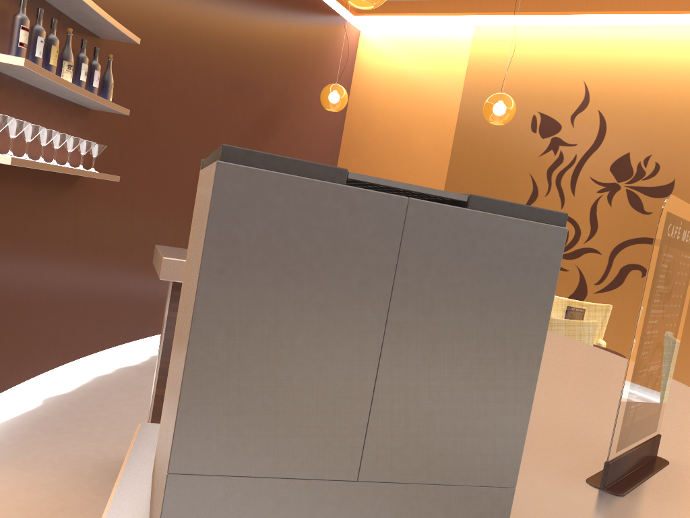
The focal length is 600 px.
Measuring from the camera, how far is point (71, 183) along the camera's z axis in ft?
12.2

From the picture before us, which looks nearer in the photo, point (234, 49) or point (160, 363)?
point (160, 363)

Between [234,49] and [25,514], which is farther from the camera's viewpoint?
[234,49]

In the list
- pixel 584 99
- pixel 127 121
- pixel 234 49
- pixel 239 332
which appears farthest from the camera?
pixel 584 99

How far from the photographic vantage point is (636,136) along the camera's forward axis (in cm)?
618

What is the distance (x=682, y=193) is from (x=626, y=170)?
569 millimetres

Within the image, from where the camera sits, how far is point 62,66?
10.3 ft

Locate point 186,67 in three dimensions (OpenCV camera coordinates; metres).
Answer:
(-1.30, -1.57, 4.91)

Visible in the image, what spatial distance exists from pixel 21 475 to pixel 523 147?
227 inches

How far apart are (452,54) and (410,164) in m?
1.38

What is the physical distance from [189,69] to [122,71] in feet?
3.14

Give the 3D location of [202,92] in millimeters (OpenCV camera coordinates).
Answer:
(-1242, -1453, 5207)

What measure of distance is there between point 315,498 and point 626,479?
0.63 metres

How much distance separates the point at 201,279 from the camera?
390 mm

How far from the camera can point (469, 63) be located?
7.04 metres

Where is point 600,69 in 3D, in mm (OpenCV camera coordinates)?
(2715, -2012, 6361)

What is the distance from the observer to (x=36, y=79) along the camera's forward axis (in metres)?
2.88

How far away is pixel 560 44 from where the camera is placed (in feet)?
21.5

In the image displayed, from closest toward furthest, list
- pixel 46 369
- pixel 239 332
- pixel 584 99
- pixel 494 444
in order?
pixel 239 332 → pixel 494 444 → pixel 46 369 → pixel 584 99

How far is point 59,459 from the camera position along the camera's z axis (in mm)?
2918

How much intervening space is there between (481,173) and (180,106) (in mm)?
3579

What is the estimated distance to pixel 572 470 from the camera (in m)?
0.87

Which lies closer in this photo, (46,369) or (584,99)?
(46,369)
